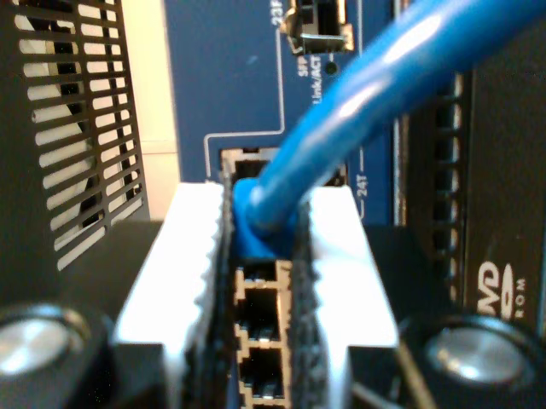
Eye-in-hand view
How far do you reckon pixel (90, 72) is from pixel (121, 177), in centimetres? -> 11.0
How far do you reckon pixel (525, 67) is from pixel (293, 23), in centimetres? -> 4.3
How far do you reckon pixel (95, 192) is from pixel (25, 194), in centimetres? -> 10.7
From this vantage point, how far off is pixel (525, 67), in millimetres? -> 91
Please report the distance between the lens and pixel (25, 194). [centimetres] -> 33.4
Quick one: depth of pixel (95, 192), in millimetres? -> 441
